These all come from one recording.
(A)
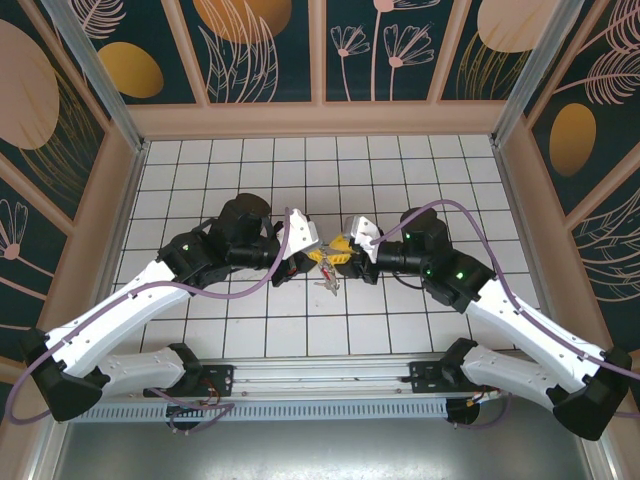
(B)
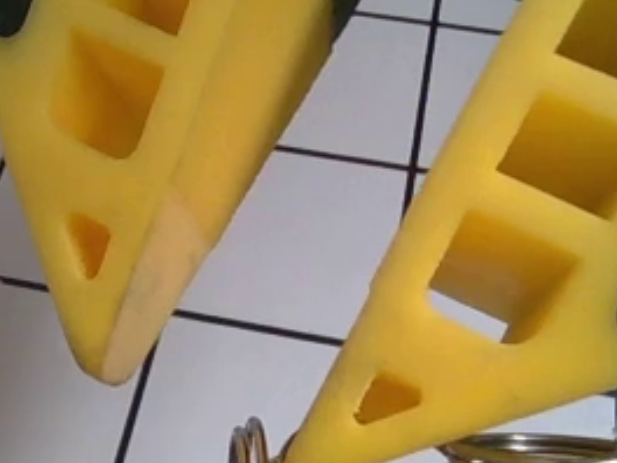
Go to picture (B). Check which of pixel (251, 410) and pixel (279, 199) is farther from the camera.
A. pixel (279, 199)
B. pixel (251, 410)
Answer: A.
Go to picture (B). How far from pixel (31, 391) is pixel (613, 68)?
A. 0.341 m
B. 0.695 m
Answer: A.
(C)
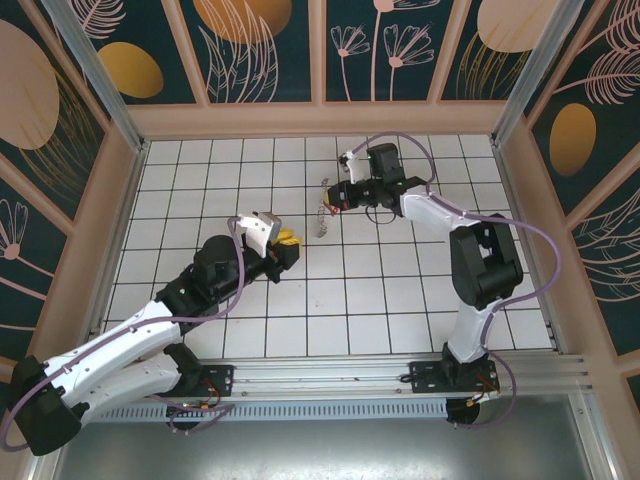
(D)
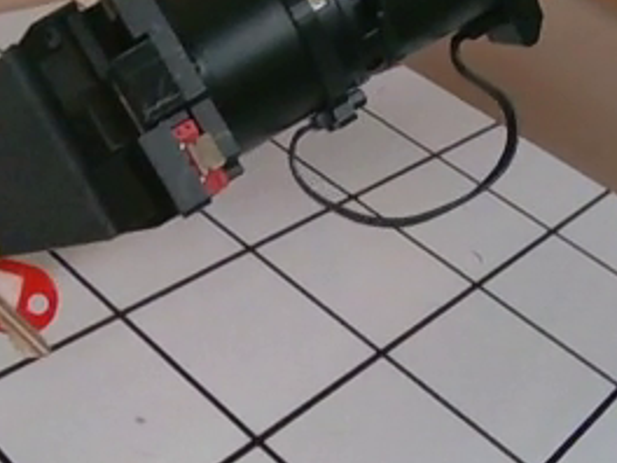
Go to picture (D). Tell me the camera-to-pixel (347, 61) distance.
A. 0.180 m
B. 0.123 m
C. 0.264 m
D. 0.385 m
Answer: C.
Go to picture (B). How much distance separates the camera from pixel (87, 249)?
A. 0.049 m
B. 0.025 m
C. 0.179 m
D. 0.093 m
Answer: D.
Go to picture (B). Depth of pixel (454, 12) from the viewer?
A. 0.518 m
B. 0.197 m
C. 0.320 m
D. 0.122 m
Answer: A.
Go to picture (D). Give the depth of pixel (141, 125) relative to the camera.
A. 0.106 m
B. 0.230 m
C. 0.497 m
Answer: B.
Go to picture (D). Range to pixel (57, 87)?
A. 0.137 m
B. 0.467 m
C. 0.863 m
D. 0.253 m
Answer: D.
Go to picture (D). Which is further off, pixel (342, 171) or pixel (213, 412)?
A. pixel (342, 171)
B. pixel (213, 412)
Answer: A.
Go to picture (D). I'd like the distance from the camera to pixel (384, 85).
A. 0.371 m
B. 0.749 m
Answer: B.
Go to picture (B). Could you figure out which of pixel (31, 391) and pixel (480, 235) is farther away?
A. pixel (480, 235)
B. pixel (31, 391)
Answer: B.
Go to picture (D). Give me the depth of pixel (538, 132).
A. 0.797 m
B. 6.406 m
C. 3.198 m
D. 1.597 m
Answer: A.
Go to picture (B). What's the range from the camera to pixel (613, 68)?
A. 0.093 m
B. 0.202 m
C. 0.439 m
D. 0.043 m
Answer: A.
